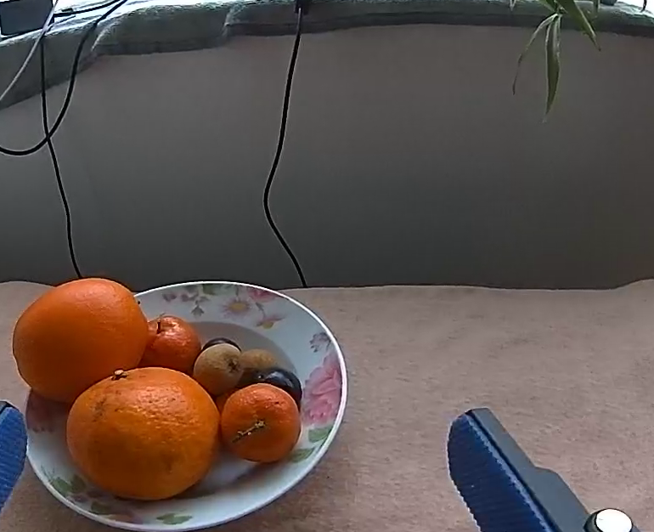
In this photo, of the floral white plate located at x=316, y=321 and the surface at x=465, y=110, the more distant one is the surface at x=465, y=110.
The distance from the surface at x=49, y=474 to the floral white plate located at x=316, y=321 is 16.9 centimetres.
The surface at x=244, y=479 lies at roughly 23.2 centimetres from the camera.
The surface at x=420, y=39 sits 41.3 centimetres from the camera.
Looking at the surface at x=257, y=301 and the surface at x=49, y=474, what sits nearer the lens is the surface at x=49, y=474.
